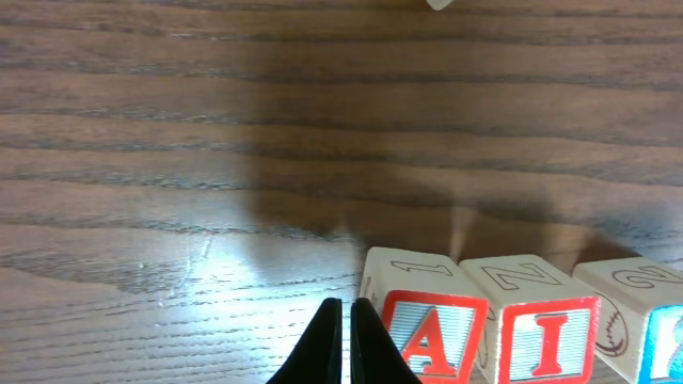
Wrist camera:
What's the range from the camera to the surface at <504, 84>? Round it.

11 cm

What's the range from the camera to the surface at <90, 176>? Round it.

10 cm

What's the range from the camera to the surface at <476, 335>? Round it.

10 cm

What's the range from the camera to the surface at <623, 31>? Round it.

11 cm

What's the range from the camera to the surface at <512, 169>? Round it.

12 cm

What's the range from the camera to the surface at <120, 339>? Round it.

12 cm

